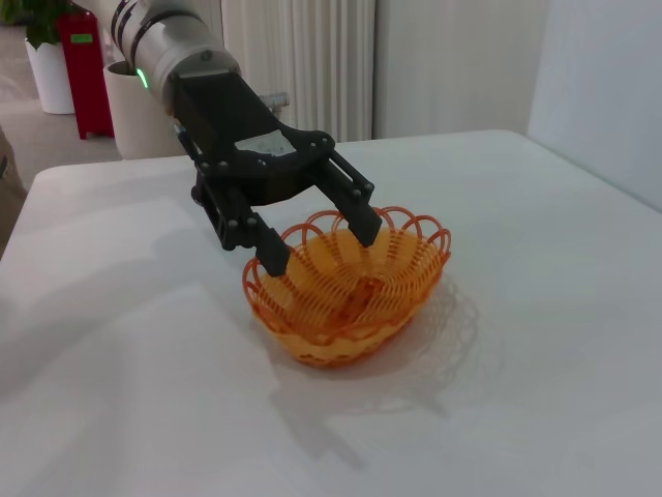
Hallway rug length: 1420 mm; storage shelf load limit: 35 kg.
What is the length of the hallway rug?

1420 mm

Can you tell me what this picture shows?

A robot arm with a black two-fingered gripper is poised over an orange woven basket on a white table, with a plant and a red object in the background.

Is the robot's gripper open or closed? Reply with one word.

Open

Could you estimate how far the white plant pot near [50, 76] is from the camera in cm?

285.5 cm

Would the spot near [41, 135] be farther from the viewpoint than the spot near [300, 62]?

yes

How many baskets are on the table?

There is one basket on the table.

